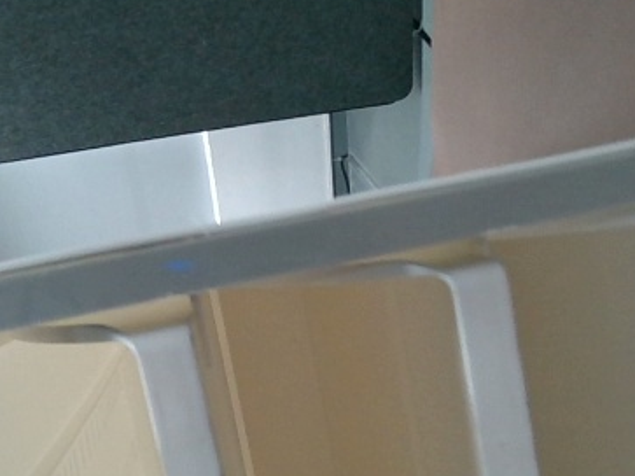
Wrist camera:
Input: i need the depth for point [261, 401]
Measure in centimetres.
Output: Depth: 23.8 cm.
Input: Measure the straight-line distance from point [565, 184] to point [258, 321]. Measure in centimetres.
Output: approx 12.2 cm
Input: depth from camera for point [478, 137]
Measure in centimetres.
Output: It's roughly 53.1 cm from the lens.
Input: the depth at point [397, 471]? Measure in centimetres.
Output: 21.4 cm.
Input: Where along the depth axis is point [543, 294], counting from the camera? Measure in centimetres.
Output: It's about 16.4 cm away.
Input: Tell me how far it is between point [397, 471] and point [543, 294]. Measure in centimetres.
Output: Estimated: 8.3 cm.
